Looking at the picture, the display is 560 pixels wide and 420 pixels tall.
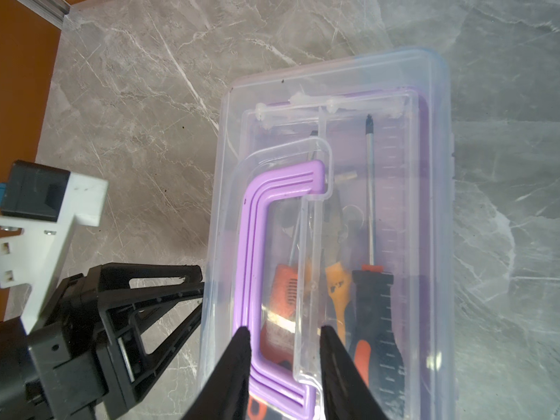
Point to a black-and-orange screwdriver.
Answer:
(375, 301)

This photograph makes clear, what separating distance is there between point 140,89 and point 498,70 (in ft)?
1.532

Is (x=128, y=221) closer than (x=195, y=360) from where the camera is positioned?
No

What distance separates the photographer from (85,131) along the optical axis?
422 mm

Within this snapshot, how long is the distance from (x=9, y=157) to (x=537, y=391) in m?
0.785

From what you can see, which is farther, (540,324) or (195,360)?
(195,360)

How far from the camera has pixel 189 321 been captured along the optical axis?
177 millimetres

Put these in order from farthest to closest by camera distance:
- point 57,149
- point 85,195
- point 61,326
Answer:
point 57,149 → point 85,195 → point 61,326

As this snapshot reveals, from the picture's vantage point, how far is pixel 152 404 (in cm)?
31.2

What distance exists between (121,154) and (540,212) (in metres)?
0.516

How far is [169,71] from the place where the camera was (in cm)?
36.4

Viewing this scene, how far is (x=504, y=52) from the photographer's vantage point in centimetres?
21.3

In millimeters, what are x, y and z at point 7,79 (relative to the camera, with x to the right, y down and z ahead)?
(-508, -228, 443)

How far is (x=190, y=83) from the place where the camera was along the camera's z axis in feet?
1.135

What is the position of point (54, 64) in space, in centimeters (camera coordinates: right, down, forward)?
(-46.3, -28.0, 48.5)

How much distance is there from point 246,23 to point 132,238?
330 mm

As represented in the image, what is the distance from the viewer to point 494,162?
208 millimetres

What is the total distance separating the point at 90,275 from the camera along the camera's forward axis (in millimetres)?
185

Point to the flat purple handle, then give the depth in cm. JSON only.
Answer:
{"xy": [258, 237], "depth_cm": 14.6}
